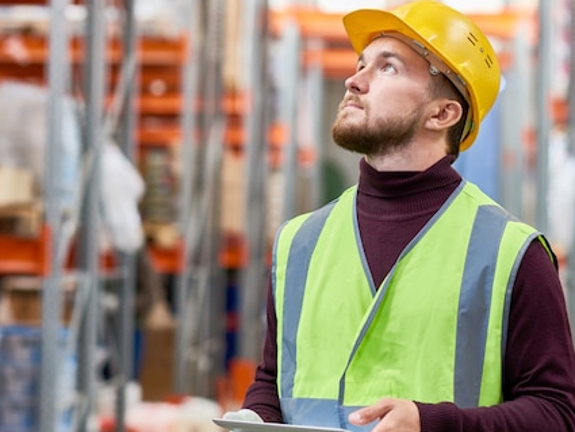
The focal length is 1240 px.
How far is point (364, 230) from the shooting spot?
2681 millimetres

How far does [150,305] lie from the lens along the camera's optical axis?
10.4 m

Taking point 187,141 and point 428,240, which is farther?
point 187,141

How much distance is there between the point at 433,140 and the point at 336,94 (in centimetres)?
2064

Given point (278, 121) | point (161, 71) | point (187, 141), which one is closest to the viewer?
point (187, 141)

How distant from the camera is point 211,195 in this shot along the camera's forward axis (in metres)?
10.7

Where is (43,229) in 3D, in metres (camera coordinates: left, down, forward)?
(1.18, 0.07, 6.03)

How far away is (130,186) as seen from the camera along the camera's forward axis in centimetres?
758

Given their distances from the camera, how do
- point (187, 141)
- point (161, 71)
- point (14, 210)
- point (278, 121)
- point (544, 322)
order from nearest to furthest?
point (544, 322)
point (14, 210)
point (187, 141)
point (161, 71)
point (278, 121)

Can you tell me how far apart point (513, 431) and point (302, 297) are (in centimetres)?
55

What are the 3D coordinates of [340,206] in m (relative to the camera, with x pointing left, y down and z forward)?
(-0.12, -0.02, 2.77)

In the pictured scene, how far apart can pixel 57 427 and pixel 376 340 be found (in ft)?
13.1

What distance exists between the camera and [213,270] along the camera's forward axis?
36.1 feet

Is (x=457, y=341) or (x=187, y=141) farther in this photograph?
(x=187, y=141)

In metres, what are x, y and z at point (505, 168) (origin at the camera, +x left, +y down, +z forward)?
(-3.44, -0.75, 19.55)

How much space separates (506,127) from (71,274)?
524 inches

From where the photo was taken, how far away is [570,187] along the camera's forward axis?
35.3ft

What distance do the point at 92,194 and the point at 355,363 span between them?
4527 mm

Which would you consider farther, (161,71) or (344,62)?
(344,62)

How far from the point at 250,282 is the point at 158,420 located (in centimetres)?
444

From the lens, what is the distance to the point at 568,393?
2.49m

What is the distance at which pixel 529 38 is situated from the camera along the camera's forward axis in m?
16.4

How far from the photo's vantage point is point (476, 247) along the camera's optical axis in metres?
2.54
